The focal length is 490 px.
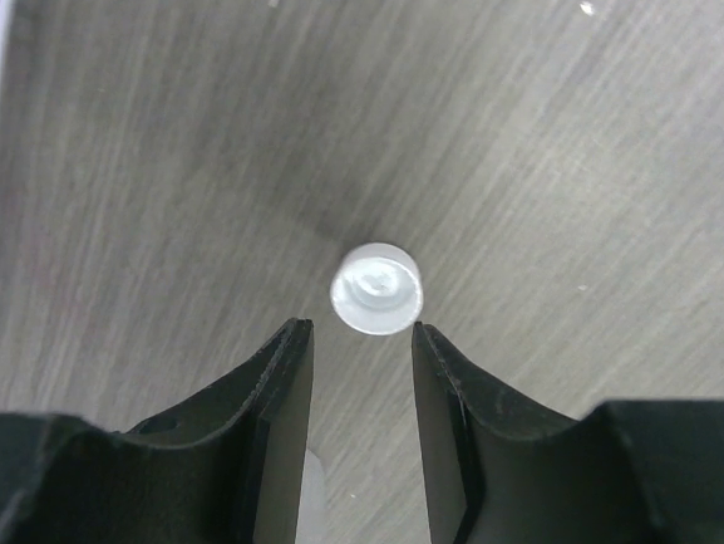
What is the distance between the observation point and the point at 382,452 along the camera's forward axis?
0.730 ft

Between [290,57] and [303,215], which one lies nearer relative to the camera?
[290,57]

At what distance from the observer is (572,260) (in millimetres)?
171

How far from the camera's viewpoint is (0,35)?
0.139m

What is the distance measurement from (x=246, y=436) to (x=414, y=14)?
126 mm

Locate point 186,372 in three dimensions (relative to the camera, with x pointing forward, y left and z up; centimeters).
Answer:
(21.3, 7.5, -4.3)

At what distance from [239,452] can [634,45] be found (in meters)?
0.150

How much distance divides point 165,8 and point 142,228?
76 mm

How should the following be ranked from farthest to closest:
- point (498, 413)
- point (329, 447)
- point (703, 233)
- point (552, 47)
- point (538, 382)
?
point (329, 447) > point (538, 382) > point (703, 233) > point (552, 47) > point (498, 413)

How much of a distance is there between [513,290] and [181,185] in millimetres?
125

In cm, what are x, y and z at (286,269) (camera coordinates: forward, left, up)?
(18.5, 2.8, 0.1)

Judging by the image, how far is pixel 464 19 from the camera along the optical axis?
141mm

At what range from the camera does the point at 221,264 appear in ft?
0.612

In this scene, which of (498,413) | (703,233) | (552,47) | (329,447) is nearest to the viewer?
(498,413)

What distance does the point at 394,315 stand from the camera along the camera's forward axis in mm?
174

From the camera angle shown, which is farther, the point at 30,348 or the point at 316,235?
the point at 30,348

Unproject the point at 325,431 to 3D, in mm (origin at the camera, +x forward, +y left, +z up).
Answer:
(220, 16, -71)

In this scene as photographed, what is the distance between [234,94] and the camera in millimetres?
157

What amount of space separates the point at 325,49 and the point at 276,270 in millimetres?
79

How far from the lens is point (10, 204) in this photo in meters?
0.184

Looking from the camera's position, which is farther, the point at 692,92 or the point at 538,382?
the point at 538,382

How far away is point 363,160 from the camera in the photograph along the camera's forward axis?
0.163 m

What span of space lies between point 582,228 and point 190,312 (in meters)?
0.151
